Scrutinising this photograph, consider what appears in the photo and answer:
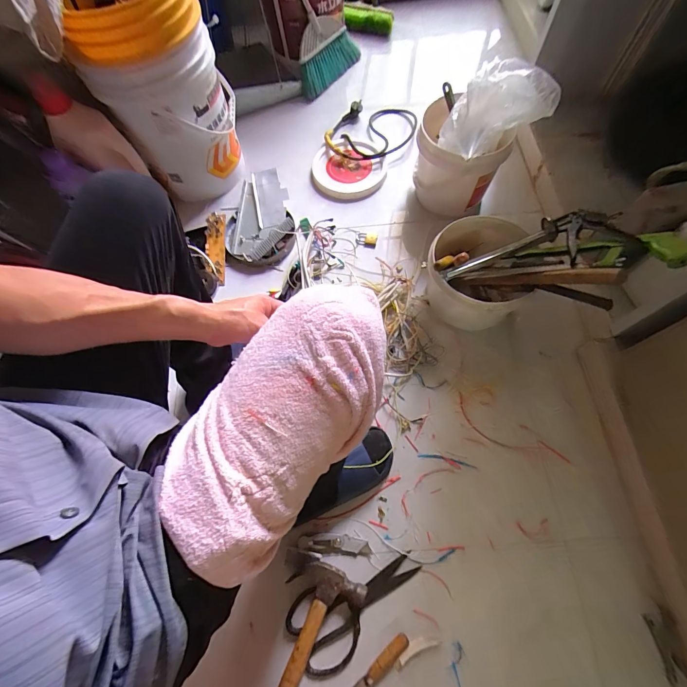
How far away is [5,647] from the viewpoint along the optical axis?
17.3 cm

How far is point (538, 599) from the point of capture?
2.033ft

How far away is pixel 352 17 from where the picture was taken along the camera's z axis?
1.16 m

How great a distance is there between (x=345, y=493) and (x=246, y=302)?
430 mm

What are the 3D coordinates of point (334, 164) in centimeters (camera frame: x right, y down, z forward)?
(-2.9, -54.5, 105.9)

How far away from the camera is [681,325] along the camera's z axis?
0.55 metres

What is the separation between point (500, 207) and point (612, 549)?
87.9cm

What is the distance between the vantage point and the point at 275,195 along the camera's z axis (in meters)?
1.01

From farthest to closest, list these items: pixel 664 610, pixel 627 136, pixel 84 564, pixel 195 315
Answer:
pixel 627 136 > pixel 664 610 > pixel 195 315 > pixel 84 564

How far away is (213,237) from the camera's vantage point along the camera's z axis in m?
0.94

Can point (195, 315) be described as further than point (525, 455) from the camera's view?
No

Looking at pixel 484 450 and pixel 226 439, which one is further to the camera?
pixel 484 450

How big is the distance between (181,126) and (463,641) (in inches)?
47.40

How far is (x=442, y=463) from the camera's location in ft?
2.38

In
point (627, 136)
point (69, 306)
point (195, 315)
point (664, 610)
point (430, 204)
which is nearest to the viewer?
point (69, 306)

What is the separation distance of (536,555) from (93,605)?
0.71 metres

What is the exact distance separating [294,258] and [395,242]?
0.32 m

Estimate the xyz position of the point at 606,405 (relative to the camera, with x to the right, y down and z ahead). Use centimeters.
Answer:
(55.0, 12.8, 72.5)

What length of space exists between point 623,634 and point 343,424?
67.5cm

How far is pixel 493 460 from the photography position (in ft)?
2.38

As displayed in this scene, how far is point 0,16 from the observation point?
0.54 metres

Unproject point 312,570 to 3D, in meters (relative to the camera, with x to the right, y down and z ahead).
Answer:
(-0.056, 0.414, 0.633)

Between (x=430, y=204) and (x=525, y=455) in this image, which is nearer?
(x=525, y=455)
